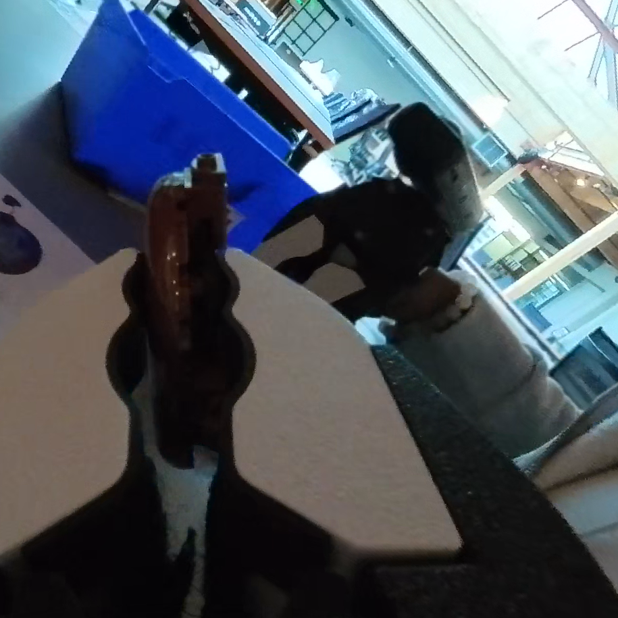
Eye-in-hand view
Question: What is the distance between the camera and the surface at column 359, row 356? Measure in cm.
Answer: The camera is 9.7 centimetres from the surface at column 359, row 356.

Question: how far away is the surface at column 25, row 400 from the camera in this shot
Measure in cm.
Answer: Approximately 7.7 centimetres.

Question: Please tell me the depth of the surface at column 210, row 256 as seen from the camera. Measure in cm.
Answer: Depth: 12.0 centimetres.

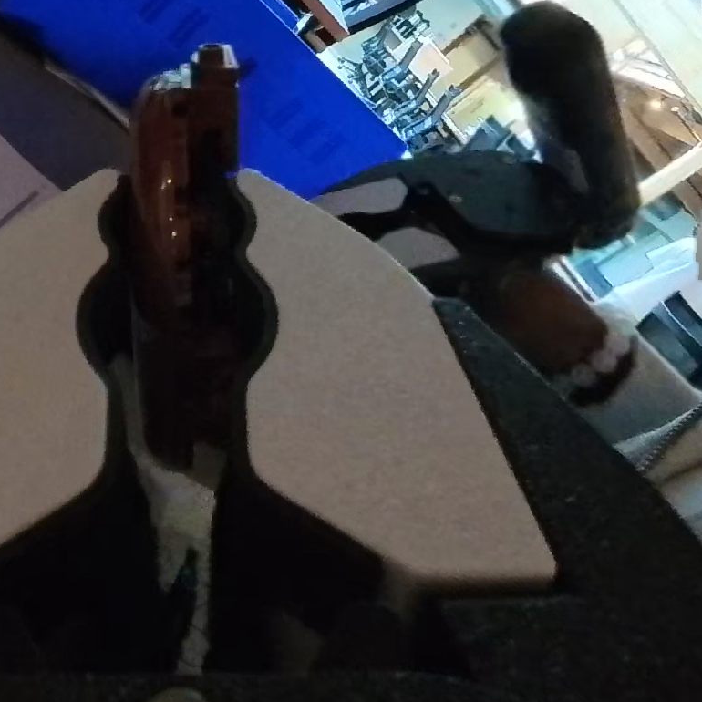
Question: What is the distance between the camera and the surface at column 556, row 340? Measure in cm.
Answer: The camera is 38.1 centimetres from the surface at column 556, row 340.

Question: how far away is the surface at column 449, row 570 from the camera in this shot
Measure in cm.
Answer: Approximately 7.2 centimetres.

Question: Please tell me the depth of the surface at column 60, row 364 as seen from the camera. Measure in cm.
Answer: Depth: 8.1 centimetres.

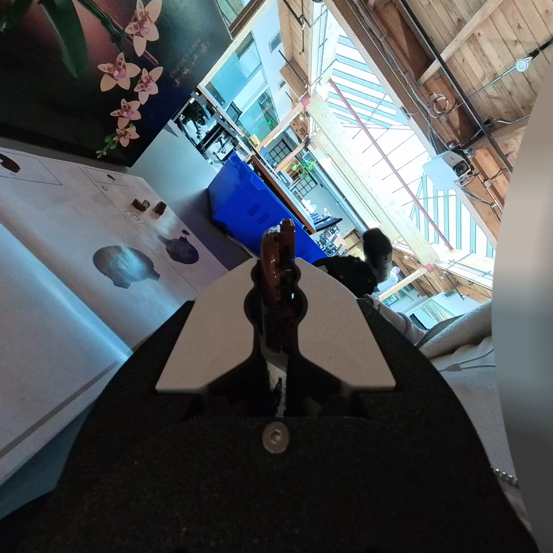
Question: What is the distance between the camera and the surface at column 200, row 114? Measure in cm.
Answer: The camera is 316.1 centimetres from the surface at column 200, row 114.

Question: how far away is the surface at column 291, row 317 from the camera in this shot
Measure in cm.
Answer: Approximately 12.0 centimetres.

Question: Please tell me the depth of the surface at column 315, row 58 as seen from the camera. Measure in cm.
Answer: Depth: 479.9 centimetres.

